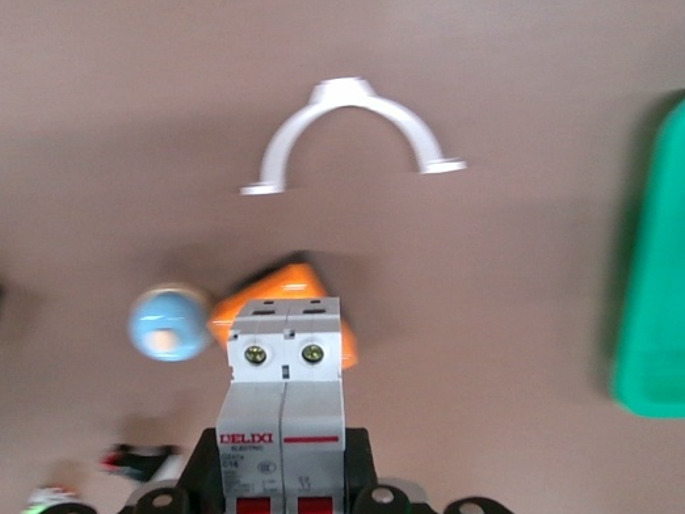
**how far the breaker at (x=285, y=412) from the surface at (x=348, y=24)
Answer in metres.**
0.289 m

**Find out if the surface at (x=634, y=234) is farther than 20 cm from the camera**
yes

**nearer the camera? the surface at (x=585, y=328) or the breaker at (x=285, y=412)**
the breaker at (x=285, y=412)

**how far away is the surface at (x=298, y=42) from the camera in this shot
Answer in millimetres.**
353 mm

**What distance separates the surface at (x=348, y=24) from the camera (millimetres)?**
349 mm

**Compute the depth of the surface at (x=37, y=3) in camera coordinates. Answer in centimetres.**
34.3 cm

